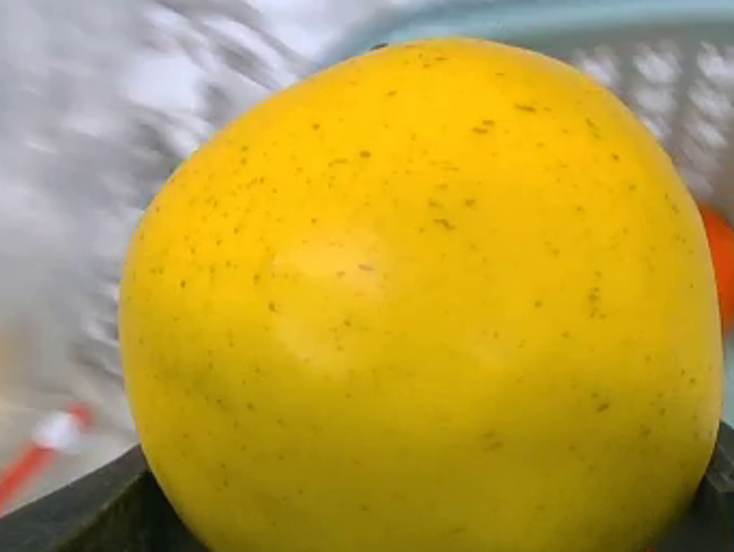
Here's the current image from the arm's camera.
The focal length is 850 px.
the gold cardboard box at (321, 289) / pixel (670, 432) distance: not visible
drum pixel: no drum in view
